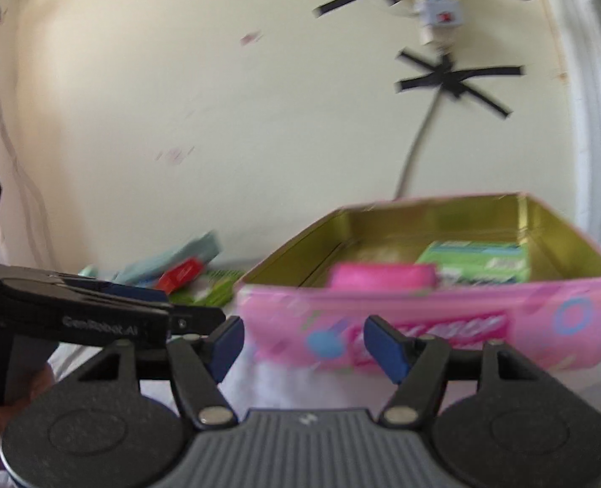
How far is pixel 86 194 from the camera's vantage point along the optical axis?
1.969ft

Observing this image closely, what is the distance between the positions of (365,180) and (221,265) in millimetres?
288

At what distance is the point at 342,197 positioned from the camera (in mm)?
497

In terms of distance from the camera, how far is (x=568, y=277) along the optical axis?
0.23 m

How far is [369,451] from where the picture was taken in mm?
46

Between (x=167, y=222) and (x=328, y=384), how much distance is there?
1.570ft

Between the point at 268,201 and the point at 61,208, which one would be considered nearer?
the point at 268,201

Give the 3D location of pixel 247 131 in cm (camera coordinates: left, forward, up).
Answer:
(8.7, 48.9, 18.5)

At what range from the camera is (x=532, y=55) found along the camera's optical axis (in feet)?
1.14

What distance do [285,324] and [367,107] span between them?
1.173 ft

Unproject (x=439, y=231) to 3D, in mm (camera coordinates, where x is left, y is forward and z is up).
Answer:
(-205, 435, 20)

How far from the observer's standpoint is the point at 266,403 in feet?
0.69

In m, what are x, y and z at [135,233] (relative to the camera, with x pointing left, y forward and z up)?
(0.348, 0.602, 0.023)

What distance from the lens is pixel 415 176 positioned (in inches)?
18.22

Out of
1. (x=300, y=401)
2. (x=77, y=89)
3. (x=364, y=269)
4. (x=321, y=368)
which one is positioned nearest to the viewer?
(x=300, y=401)

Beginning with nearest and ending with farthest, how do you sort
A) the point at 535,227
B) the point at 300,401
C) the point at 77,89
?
the point at 300,401
the point at 535,227
the point at 77,89

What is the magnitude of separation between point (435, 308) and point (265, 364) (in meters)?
0.15

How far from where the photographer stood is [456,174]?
1.468 ft

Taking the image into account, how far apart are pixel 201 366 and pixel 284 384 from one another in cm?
17.0

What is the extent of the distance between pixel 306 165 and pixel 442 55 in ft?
0.93

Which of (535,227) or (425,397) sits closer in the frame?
(425,397)

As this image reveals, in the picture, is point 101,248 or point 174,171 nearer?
point 174,171

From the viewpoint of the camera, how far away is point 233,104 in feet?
1.56
